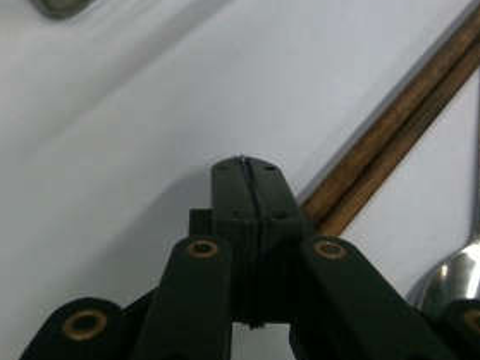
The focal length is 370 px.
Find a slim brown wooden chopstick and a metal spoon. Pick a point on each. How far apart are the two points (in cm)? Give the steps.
Slim brown wooden chopstick: pixel (355, 178), depth ~ 11.6 cm
Metal spoon: pixel (473, 274), depth ~ 10.8 cm
Difference in the image plane ~ 4.2 cm
Depth difference = 11.6 - 10.8 = 0.8 cm
Distance = sqrt(difference in the image plane**2 + depth difference**2) = sqrt(4.2**2 + 0.8**2) = 4.3 cm
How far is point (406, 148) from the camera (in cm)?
11.7
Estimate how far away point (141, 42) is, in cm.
12.8
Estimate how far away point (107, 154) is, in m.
0.120
